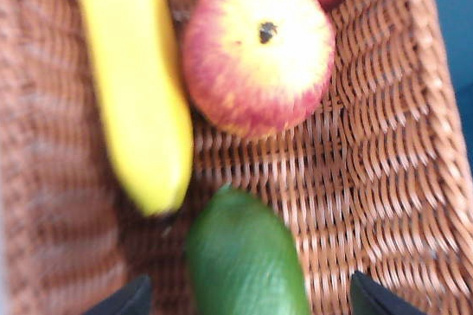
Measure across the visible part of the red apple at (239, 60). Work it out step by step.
Physical size ≈ 6.7 cm
Opposite edges: (183, 60), (333, 60)
Apparent size = 333 - 183 = 150 px
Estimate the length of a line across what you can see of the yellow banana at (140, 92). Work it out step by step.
Physical size ≈ 3.8 cm
Opposite edges: (99, 101), (182, 85)
Apparent size = √((182 - 99)² + (101 - 85)²) = 85 px
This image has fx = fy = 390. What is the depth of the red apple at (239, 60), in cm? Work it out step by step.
Distance from the camera = focal length · physical size / apparent size = 390 · 6.7 / 150 = 17.4 cm
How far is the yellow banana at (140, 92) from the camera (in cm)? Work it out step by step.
Distance from the camera = focal length · physical size / apparent size = 390 · 3.8 / 85 = 17.4 cm
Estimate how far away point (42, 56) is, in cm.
17.7
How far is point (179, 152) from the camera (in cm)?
18.0
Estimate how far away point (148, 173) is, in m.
0.176
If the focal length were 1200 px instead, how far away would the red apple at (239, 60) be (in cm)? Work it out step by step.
Distance from the camera = focal length · physical size / apparent size = 1200 · 6.7 / 150 = 53.6 cm
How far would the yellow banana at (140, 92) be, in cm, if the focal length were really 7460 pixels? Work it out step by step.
Distance from the camera = focal length · physical size / apparent size = 7460 · 3.8 / 85 = 333.5 cm
